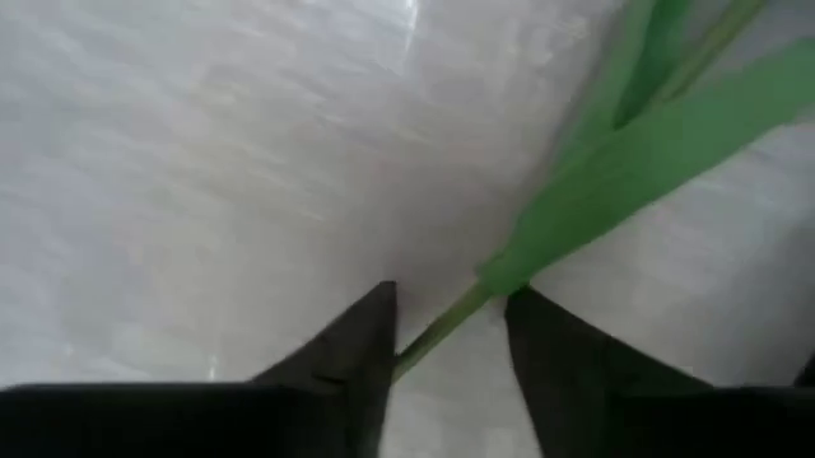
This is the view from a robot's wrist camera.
(1) How far away is the leaf located at column 678, row 140 from the hand's fingertips? Round it.
Solution: Something like 7 centimeters.
